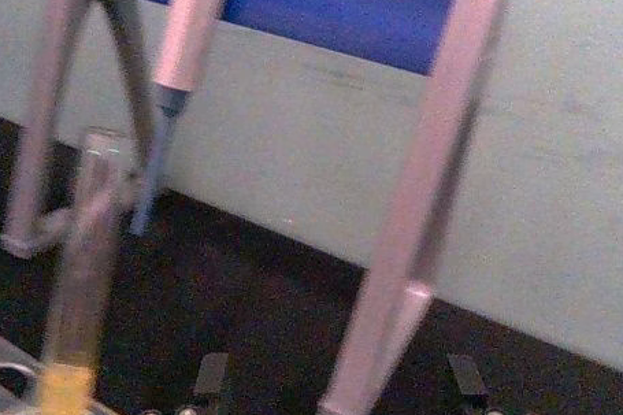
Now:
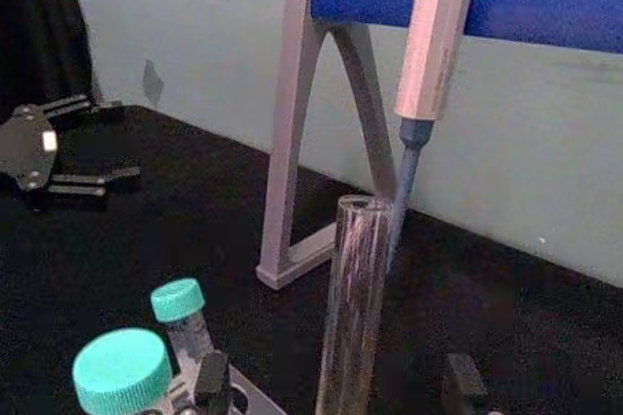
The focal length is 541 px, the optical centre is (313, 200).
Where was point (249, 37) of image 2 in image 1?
out of view
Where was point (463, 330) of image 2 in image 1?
[210, 294]
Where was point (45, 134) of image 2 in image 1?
out of view
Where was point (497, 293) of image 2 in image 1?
[243, 263]
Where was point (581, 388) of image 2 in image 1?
[304, 336]
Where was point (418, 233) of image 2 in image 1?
[175, 210]
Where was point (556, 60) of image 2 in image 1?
[303, 63]
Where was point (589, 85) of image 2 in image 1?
[326, 87]
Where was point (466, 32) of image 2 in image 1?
[224, 17]
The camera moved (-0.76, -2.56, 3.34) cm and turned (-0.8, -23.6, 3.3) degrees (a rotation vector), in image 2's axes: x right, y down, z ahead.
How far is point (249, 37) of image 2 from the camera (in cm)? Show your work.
Same point in image 1: out of view, so can't triangulate
Depth by eye ~ 62.5 cm
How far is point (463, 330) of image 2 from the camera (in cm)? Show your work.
Same point in image 1: (210, 294)
Lens distortion: small
Without the rotation = (210, 294) rotated by (0.8, 23.6, -3.3) degrees = (441, 286)
Disparity in y = 286 - 330 = -44 px
Pixels from centre = 286 - 200 = 86 px
Depth = (focal length * move down - pixels from centre * move ahead) / disparity = (541 * (-2.56) - 86 * 3.34) / (-44) = (-1384.96 - 287.24) / (-44) = -1672.2 / (-44) = 38.0 cm
